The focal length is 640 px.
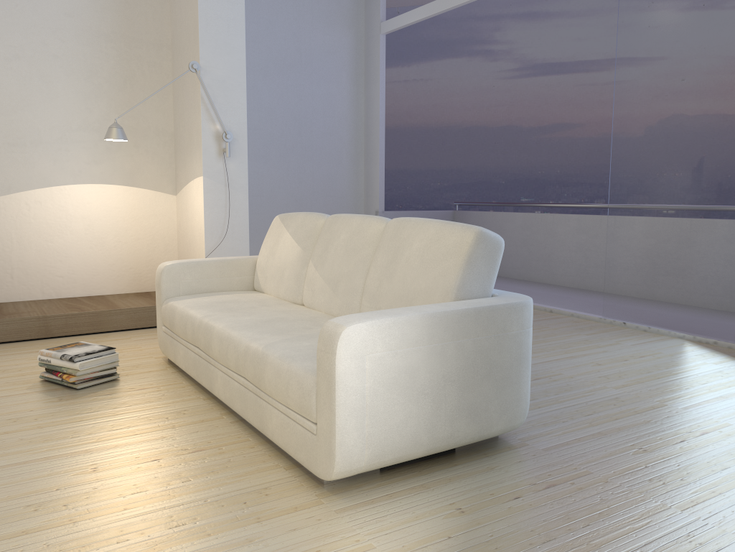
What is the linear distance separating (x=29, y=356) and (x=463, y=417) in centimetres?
278

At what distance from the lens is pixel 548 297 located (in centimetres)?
580

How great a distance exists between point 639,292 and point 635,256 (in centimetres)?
27

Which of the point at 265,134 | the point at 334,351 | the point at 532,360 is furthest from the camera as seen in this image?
the point at 265,134

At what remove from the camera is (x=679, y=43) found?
4.23 m

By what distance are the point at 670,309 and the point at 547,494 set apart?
2.85 m

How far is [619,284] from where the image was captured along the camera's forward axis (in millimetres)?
4735

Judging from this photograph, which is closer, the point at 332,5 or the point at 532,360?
the point at 532,360

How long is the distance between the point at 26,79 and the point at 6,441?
3.15 m

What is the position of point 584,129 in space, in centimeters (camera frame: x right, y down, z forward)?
(332, -224, 974)

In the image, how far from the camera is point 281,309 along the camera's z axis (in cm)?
319

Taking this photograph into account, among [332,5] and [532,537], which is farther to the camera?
[332,5]

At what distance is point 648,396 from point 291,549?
206cm

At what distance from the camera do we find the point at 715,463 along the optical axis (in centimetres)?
229

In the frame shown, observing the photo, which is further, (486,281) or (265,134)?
(265,134)

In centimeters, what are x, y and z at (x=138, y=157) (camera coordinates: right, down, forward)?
(-182, -95, 507)

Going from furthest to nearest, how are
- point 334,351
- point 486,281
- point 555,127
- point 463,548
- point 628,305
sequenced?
point 555,127, point 628,305, point 486,281, point 334,351, point 463,548

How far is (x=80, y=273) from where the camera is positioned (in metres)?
4.93

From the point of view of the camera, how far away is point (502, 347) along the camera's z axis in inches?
90.8

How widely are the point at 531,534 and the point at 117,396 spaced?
2063mm

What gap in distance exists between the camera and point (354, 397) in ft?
6.50

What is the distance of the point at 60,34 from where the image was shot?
469 centimetres

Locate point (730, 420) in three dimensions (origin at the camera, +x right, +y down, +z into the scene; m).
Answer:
(1.56, 0.62, 2.73)
